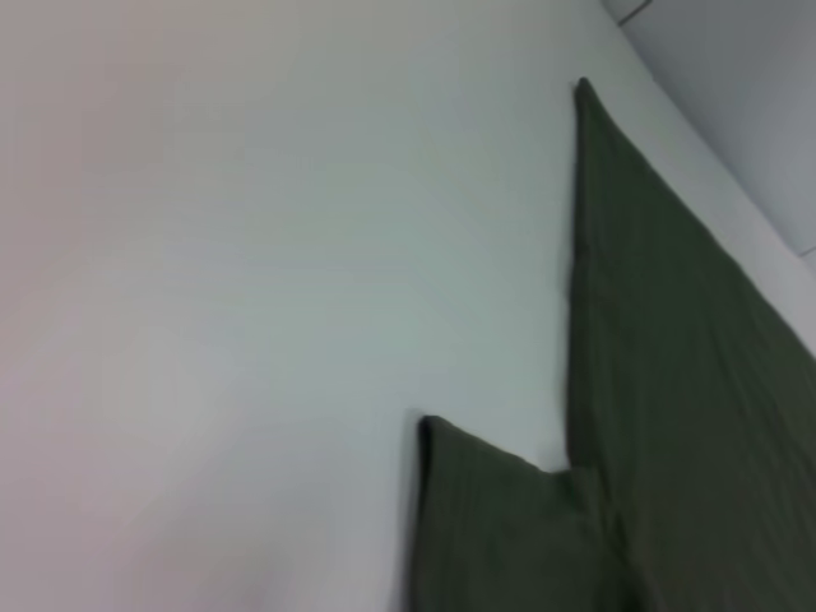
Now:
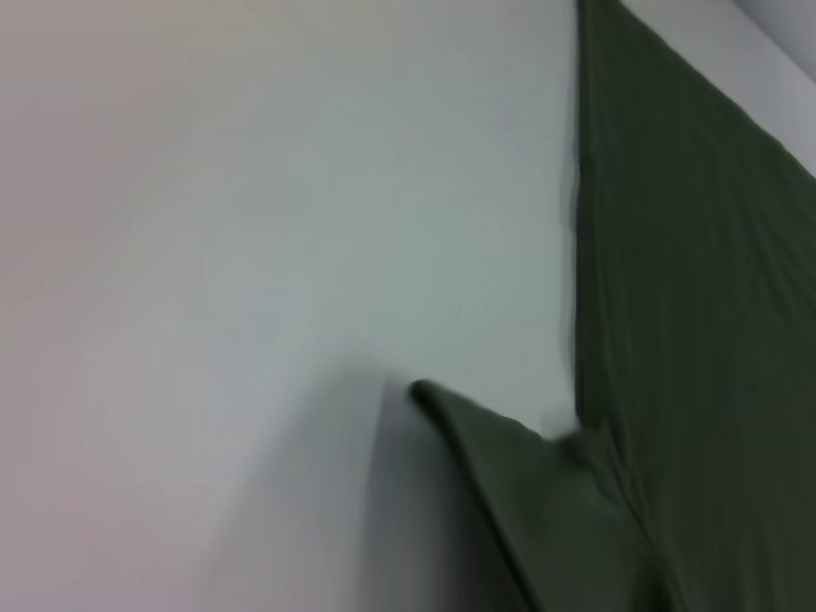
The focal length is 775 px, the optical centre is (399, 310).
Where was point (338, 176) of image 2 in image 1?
[382, 213]
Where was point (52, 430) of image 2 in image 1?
[151, 370]
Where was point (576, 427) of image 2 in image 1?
[567, 465]
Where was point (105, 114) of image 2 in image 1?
[205, 123]
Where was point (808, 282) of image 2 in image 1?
[760, 387]
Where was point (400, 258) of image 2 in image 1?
[428, 291]
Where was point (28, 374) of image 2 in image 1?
[135, 320]
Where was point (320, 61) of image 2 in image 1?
[372, 117]
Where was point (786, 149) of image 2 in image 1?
[743, 271]
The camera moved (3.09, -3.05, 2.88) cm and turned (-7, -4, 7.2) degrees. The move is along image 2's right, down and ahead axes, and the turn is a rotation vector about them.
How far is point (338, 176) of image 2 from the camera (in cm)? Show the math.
Match in image 1: (382, 213)
Lens distortion: small
Without the rotation = (382, 213) rotated by (7, 4, -7.2) degrees = (418, 115)
Shift in x = 418 - 338 = 80 px
Pixels from centre = 418 - 399 = 19 px
Depth = (focal length × move right - pixels from centre × move ahead) / shift = (775 × 3.09 - 19 × 2.88) / 80 = (2394.75 - 54.72) / 80 = 2340.03 / 80 = 29.3 cm
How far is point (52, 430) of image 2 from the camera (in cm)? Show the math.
Match in image 1: (151, 370)
Lens distortion: small
Without the rotation = (151, 370) rotated by (7, 4, -7.2) degrees = (214, 302)
Shift in x = 214 - 52 = 162 px
Pixels from centre = 214 - 399 = -185 px
Depth = (focal length × move right - pixels from centre × move ahead) / shift = (775 × 3.09 - (-185) × 2.88) / 162 = (2394.75 - (-532.8)) / 162 = 2927.55 / 162 = 18.1 cm
